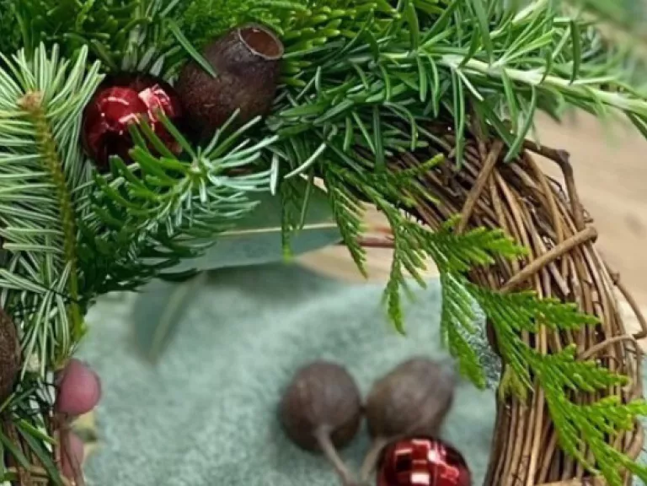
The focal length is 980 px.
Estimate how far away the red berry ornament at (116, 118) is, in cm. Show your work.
Opposite edges: (82, 116), (179, 116)
True size: about 4.3 cm
Size in the image = 179 - 82 = 97 px
Depth = focal length * true size / size in the image = 980 * 4.3 / 97 = 43.4 cm
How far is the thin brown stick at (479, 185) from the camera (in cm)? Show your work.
Opposite edges: (499, 141), (457, 231)
True size: about 4.5 cm
Size in the image = sqrt((499 - 457)^2 + (231 - 141)^2) = 99 px
Depth = focal length * true size / size in the image = 980 * 4.5 / 99 = 44.5 cm
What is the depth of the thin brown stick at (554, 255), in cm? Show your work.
Opposite edges: (501, 288), (597, 230)
True size: about 5.0 cm
Size in the image = sqrt((597 - 501)^2 + (288 - 230)^2) = 112 px
Depth = focal length * true size / size in the image = 980 * 5.0 / 112 = 43.8 cm
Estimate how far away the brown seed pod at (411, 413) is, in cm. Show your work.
Opposite edges: (443, 363), (360, 480)
True size: about 11.0 cm
Size in the image = sqrt((443 - 360)^2 + (480 - 363)^2) = 143 px
Depth = focal length * true size / size in the image = 980 * 11.0 / 143 = 75.4 cm
